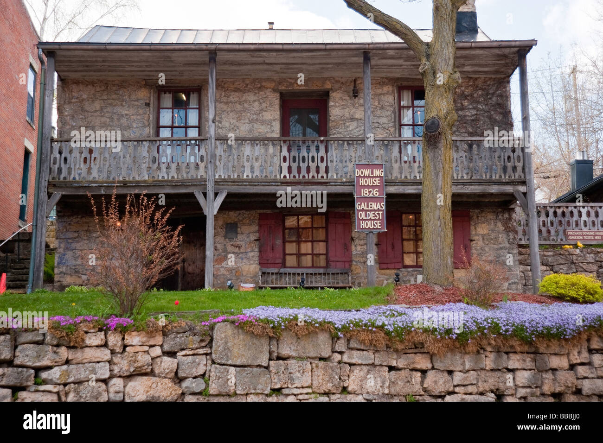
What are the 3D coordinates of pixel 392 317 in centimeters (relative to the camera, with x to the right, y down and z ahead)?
(115, 121, 677)

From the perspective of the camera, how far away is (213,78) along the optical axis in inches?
414

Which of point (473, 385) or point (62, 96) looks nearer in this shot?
point (473, 385)

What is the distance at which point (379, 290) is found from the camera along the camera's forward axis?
8703 millimetres

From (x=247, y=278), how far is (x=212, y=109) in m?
3.65

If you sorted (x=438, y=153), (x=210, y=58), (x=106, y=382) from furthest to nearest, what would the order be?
(x=210, y=58), (x=438, y=153), (x=106, y=382)

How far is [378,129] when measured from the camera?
12.0 m

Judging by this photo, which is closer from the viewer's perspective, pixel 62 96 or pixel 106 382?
pixel 106 382

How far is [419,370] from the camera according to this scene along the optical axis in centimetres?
646

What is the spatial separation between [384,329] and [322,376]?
0.94 m

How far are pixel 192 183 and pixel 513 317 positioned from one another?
632 cm

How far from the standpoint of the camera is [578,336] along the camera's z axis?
6723 millimetres

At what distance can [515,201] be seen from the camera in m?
11.3

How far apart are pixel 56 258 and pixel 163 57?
4.90m

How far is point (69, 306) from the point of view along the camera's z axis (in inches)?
277

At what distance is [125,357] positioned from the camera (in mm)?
6109

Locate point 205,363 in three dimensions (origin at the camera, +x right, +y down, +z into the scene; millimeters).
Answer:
(-1124, 1655, 6246)

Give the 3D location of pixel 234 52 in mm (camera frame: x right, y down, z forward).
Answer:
(-1321, -3332, 10539)

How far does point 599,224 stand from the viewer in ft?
38.4

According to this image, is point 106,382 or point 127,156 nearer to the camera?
point 106,382

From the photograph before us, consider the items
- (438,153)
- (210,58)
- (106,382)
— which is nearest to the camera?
(106,382)

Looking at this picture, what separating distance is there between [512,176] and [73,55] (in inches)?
357

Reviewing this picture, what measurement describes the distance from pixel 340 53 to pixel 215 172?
11.2ft
